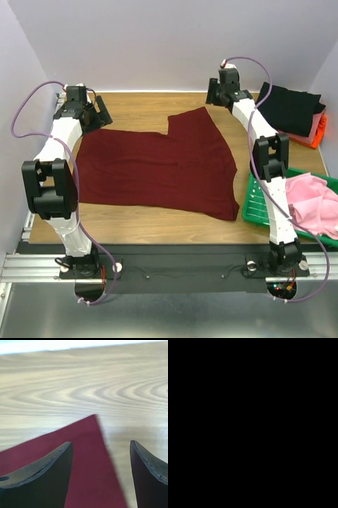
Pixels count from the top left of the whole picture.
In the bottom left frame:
Compared with the fingertips, the maroon sleeve seen at (84,470) sits off to the side by 2.4 centimeters left.
The maroon sleeve seen at (84,470) lies ahead of the gripper tips, along the gripper axis, by 1.8 centimeters.
